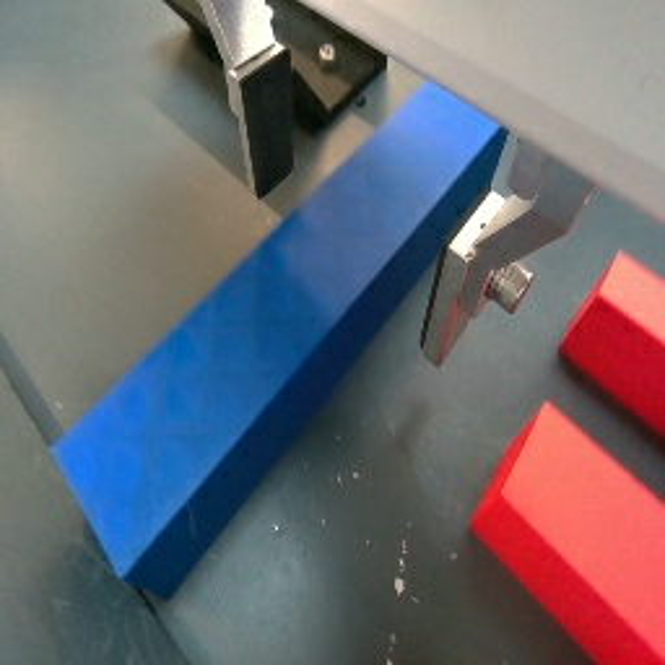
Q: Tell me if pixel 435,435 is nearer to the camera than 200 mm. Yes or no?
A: Yes
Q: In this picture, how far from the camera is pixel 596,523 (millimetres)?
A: 113
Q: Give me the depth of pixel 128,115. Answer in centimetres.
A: 23
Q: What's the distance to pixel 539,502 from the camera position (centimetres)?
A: 12
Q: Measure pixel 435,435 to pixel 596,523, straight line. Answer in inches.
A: 2
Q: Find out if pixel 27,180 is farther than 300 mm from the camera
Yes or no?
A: No
